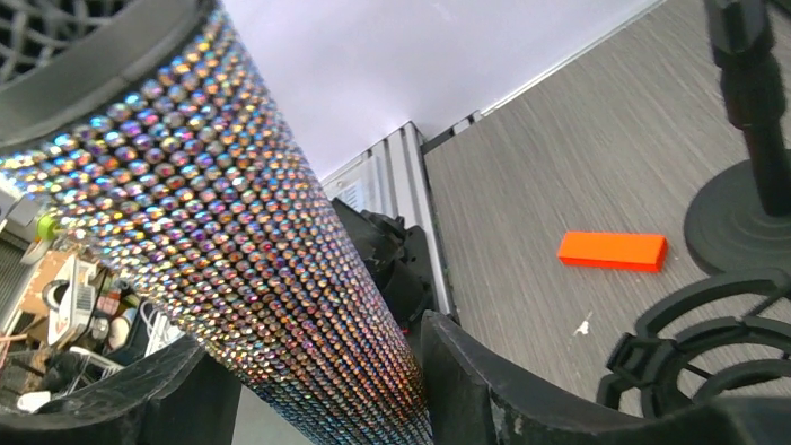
Query: Is there more horizontal room between the microphone at column 98, row 84 and the right edge of the photo than between it and the left edge?
Result: yes
Query: If one sentence says the stand at column 753, row 209 is not left of centre and another says the stand at column 753, row 209 is not right of centre, which sentence is wrong, the first or the second?
Result: the second
